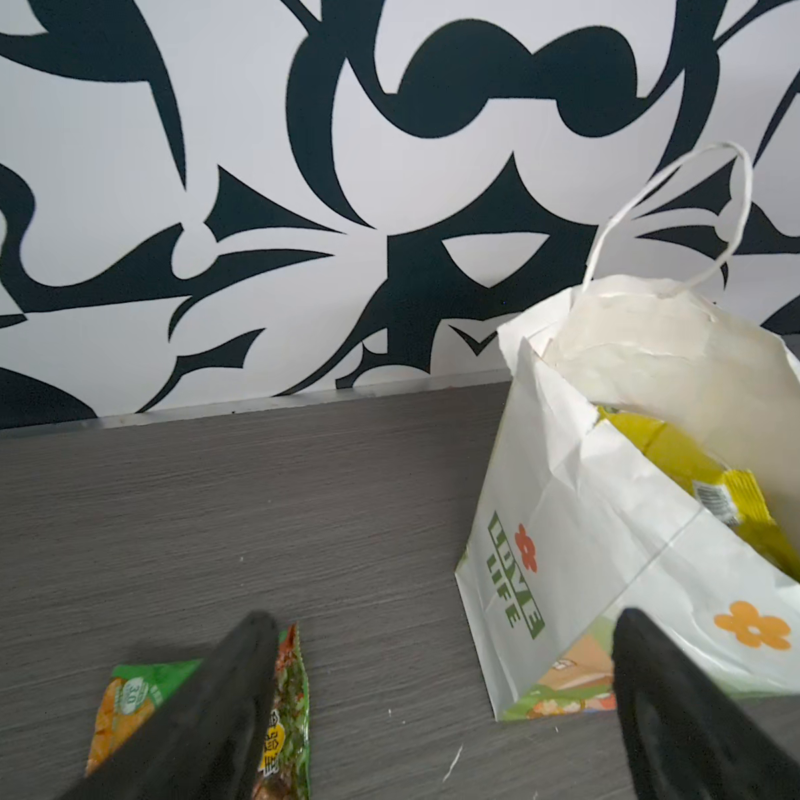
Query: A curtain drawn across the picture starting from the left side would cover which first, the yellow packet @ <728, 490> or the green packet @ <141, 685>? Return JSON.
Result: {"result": "the green packet"}
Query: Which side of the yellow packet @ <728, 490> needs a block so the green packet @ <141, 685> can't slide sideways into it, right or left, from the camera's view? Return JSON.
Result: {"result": "left"}
